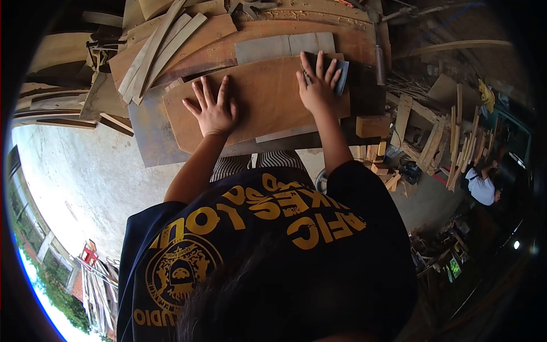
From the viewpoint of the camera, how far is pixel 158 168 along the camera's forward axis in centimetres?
132.1

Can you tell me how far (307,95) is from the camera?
1.278ft

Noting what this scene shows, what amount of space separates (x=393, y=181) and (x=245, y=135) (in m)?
1.85

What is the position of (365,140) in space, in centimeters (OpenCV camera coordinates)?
(31.9, -10.9, 55.7)

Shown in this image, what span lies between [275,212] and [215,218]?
7.0 centimetres

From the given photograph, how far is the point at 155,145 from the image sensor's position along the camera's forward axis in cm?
48.9

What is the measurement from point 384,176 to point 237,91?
161.9cm

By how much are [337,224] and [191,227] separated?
17.5 centimetres

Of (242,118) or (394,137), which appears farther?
(394,137)

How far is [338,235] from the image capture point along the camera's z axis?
0.20 m

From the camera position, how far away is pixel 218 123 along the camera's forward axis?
15.30 inches

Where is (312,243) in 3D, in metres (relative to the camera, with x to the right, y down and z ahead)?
(0.041, 0.079, 0.179)

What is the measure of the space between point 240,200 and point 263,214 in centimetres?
4.8

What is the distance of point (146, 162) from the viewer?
0.50 m

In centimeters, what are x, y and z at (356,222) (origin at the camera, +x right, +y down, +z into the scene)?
(11.7, 7.3, 22.8)

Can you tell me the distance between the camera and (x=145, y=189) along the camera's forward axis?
1.39 metres

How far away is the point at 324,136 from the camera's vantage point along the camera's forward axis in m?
0.40

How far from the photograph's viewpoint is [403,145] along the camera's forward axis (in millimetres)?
1237

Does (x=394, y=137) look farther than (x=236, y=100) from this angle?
Yes

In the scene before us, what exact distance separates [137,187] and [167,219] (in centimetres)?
171.1
